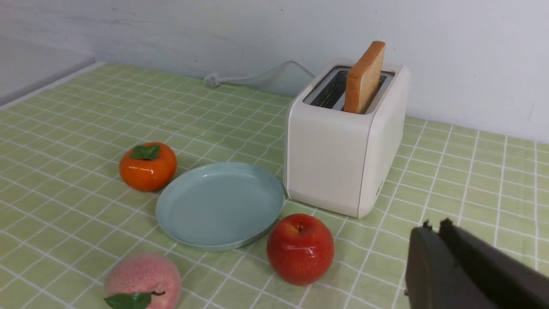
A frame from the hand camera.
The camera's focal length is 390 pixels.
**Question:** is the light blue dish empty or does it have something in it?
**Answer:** empty

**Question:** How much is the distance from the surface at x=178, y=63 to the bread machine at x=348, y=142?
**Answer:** 73.9 cm

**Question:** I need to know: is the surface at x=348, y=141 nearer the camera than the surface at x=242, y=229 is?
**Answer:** yes

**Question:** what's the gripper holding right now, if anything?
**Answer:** nothing

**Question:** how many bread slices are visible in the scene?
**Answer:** one

